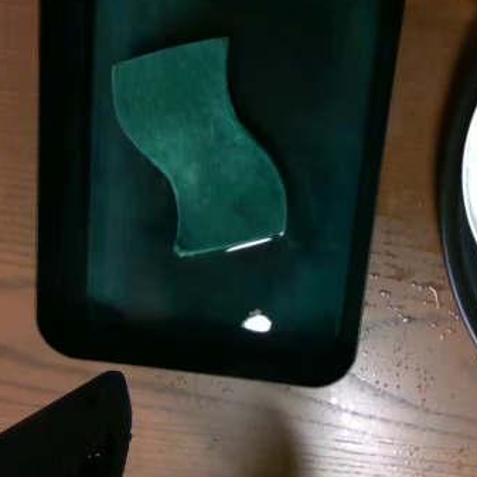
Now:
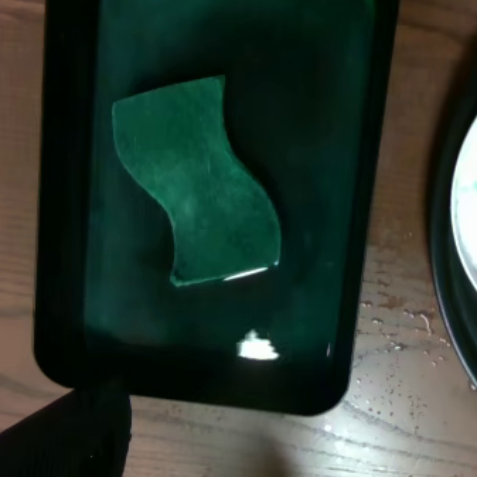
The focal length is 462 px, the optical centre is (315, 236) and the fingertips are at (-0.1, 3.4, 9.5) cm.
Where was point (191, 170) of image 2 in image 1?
[194, 136]
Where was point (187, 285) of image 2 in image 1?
[191, 255]
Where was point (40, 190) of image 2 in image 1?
[38, 158]
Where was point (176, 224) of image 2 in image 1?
[179, 192]
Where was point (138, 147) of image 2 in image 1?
[139, 113]
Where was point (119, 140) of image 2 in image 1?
[119, 105]
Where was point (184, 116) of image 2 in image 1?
[186, 80]
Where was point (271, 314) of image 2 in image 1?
[276, 287]
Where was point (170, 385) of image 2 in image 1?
[174, 359]
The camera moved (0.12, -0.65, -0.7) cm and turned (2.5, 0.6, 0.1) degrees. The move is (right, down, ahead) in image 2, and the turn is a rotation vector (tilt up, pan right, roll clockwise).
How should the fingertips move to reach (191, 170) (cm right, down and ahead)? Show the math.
In image 1: (194, 136)
Lens distortion: small
With the camera's turn undone = (194, 136) rotated by (-2.5, -0.6, -0.1) degrees = (190, 157)
Parallax in y = 157 − 170 = -13 px
Pixels from centre = 157 − 236 = -79 px
Depth = (focal length × move down − pixels from centre × move ahead) / parallax = (462 × (-0.65) − (-79) × (-0.7)) / (-13) = (-300.3 − 55.3) / (-13) = -355.6 / (-13) = 27.4 cm
Right of the camera = (x − centre x) × depth / focal length = (191 − 315) × 27.4 / 462 = -7.4 cm
Down from the camera = (y − centre y) × depth / focal length = (170 − 236) × 27.4 / 462 = -3.9 cm
Offset = (right, down, depth) − fingertips = (-7.4, -3.9, 27.4) − (-0.1, 3.4, 9.5) = (-7.3, -7.3, 17.9) cm
Between the fingers? no
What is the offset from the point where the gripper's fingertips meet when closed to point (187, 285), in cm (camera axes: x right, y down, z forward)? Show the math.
In image 1: (191, 255)
Lens distortion: small
With the camera's turn undone = (191, 255) rotated by (-2.5, -0.6, -0.1) degrees = (185, 276)
Parallax in y = 276 − 285 = -9 px, too small to triangulate
Depth ≈ 28.0 cm
Right of the camera = (x − centre x) × depth / focal length = (187 − 315) × 28.0 / 462 = -7.8 cm
Down from the camera = (y − centre y) × depth / focal length = (285 − 236) × 28.0 / 462 = 3.0 cm
Offset = (right, down, depth) − fingertips = (-7.8, 3.0, 28.0) − (-0.1, 3.4, 9.5) = (-7.7, -0.4, 18.5) cm
Between the fingers? no
